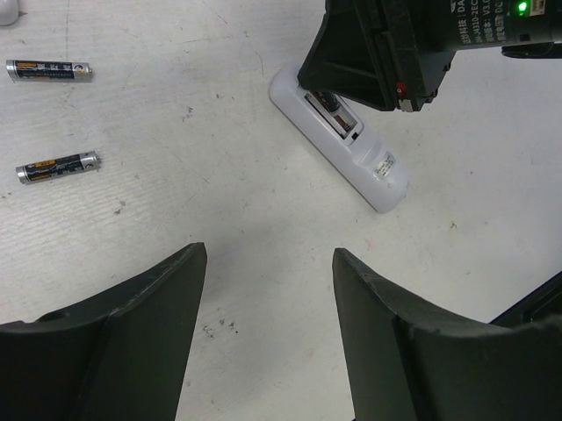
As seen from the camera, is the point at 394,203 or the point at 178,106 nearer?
the point at 178,106

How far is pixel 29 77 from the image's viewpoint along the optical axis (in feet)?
0.661

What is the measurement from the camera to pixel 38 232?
0.660ft

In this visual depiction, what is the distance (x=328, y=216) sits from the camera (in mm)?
278

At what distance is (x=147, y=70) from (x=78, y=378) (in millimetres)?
220

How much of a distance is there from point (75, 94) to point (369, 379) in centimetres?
22.9

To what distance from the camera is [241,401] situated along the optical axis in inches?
9.46

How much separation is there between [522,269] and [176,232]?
14.12 inches

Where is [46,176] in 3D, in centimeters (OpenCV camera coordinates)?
(-13.6, -2.2, 19.9)

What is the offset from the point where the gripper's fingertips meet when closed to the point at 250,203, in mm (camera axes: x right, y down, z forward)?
(-16, -25, 104)

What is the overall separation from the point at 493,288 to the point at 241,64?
12.64 inches

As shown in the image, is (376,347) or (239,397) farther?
(239,397)

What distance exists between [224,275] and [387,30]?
0.581 feet

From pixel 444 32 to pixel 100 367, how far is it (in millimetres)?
170

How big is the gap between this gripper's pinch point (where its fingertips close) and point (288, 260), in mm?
115

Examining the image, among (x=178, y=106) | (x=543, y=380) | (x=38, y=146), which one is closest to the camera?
(x=543, y=380)

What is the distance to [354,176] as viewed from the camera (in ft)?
0.909

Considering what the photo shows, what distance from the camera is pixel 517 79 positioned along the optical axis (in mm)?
386

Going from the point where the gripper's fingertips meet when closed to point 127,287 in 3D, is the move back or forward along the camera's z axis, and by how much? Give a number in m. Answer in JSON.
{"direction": "back", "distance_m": 0.053}

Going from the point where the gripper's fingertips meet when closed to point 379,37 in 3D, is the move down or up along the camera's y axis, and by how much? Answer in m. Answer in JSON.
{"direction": "up", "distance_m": 0.100}

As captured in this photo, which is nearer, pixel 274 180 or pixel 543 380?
pixel 543 380

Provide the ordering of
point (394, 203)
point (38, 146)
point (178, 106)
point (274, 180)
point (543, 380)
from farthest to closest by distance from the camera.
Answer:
1. point (394, 203)
2. point (274, 180)
3. point (178, 106)
4. point (38, 146)
5. point (543, 380)

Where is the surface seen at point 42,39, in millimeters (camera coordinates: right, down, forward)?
(-145, -107, 209)

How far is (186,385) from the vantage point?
227 millimetres

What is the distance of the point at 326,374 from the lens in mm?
268

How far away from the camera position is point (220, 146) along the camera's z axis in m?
0.248

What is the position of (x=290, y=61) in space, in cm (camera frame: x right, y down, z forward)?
(0.9, -12.2, 27.4)
